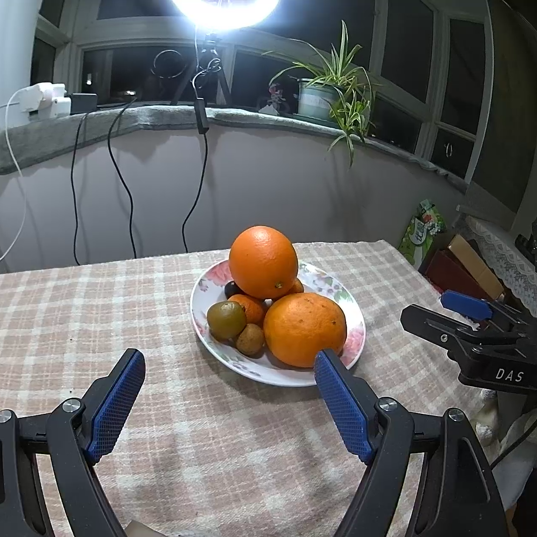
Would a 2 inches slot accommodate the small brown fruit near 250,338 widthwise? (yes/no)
Yes

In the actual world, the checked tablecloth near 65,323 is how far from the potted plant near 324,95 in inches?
Approximately 26.0 inches

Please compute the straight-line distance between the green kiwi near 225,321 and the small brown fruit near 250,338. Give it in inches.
Approximately 1.1 inches

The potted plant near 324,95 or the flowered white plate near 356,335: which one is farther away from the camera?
The potted plant

